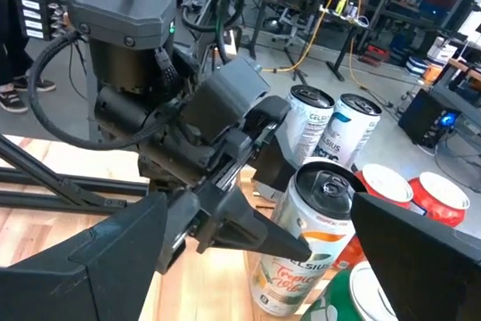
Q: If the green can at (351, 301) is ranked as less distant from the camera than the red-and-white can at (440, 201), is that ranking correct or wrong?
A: Correct.
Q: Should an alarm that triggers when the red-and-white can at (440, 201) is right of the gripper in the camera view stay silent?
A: No.
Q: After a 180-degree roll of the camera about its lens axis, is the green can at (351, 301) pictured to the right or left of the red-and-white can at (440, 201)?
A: Right.
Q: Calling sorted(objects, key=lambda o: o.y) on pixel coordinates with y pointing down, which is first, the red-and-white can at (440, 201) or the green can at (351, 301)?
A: The red-and-white can.
